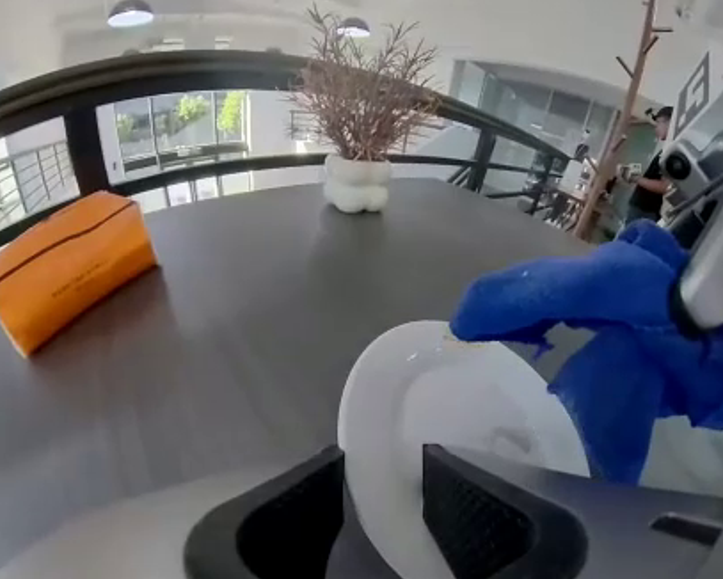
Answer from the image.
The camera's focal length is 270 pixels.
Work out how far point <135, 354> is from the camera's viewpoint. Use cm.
16.1
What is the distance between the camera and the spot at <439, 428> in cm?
12.0
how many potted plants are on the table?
one
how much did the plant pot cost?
can't tell from the photo
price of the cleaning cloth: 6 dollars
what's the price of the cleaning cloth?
6 dollars
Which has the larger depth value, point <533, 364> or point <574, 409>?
point <533, 364>
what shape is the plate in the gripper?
round
